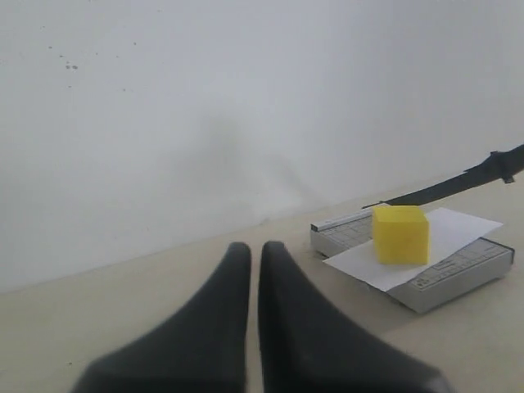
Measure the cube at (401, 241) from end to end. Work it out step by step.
True size ≈ 8.1 cm
Edges: (401, 205), (401, 264)
Size in the image = 264 - 205 = 59 px
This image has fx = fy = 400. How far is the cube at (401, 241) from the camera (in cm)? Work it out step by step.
Depth = focal length × true size / size in the image = 400 × 8.1 / 59 = 54.9 cm
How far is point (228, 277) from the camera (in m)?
0.090
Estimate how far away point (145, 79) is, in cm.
62.5
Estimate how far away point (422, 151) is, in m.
0.941
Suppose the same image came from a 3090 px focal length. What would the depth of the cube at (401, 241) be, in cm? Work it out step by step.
Depth = focal length × true size / size in the image = 3090 × 8.1 / 59 = 424.2 cm
